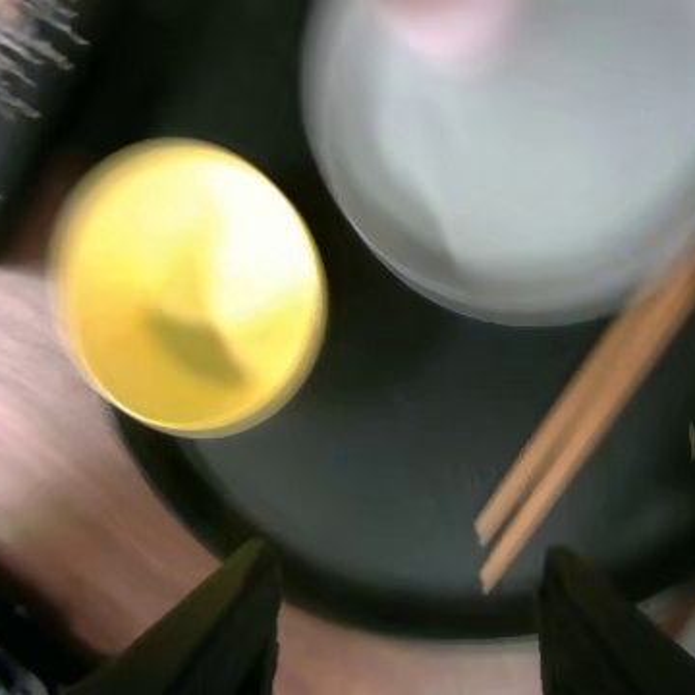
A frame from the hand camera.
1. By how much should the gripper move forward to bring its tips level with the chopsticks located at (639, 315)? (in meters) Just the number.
0.187
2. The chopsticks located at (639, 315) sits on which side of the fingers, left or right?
right
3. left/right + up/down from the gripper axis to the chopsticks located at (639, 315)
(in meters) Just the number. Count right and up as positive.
0.103, -0.032
